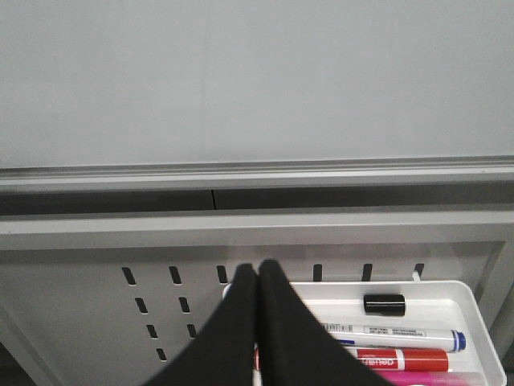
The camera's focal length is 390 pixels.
Determine the axial distance between the fingertips and the loose black cap. Measure in inches. Tell me briefly.
Answer:
6.7 inches or so.
Say how the jaws should travel, in their own frame, to arrive at the red marker near column 401, row 359. Measure in inches. Reply in plain English.
Answer:
Approximately 4.1 inches to the right, 5.8 inches down and 4.9 inches forward.
how much to nudge the hand left or right for the loose black cap
Measure in inches. Tell me briefly.
Answer:
4.1 inches to the right.
Exercise: find the lateral displacement from the fingertips to the white tray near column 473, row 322. Measure in inches. Answer in a sentence.
Answer:
My estimate is 6.6 inches to the right.
What's the lateral misalignment of the blue-capped marker near column 401, row 337 relative to the jaws? Measure in inches. Tell me briefly.
Answer:
4.3 inches to the right or so.
how much to move the arm left or right and up or down so it lines up with the whiteboard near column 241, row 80
Measure in inches. Answer in a sentence.
Answer:
The offset is 0.4 inches to the left and 1.9 inches up.
I want to know how far the blue-capped marker near column 401, row 337 is from the camera. Measure in inches. Answer in a sentence.
Answer:
That's 11.9 inches.
Still short of the whiteboard after the jaws advance 3 inches straight ahead?
Answer:
Yes
